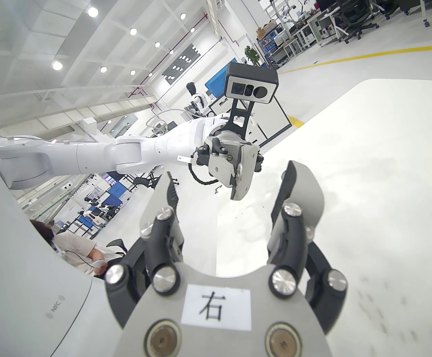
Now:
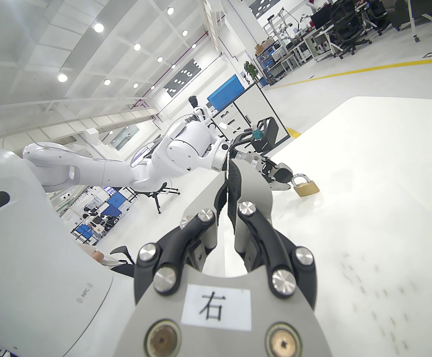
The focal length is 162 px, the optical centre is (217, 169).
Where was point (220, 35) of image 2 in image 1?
[220, 18]
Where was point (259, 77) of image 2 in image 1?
[260, 63]
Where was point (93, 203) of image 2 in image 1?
[94, 193]
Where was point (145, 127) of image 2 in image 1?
[144, 116]
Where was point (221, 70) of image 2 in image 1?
[221, 56]
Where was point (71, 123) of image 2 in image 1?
[68, 112]
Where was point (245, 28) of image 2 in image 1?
[247, 10]
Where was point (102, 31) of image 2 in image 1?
[96, 16]
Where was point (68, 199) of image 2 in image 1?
[69, 189]
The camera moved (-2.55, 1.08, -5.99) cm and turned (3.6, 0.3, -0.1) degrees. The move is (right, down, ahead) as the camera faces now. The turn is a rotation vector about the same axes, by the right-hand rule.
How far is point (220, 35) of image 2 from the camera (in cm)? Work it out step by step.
Same point in image 1: (220, 18)
Lens distortion: too large to triangulate
Depth ≈ 559.8 cm
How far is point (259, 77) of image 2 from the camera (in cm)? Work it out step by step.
Same point in image 1: (260, 63)
Lens distortion: small
Without the rotation = (260, 63) rotated by (-3.6, -0.3, 0.1) degrees = (258, 77)
Parallax in x = 258 − 259 = -1 px, too small to triangulate
Depth ≈ 537.0 cm
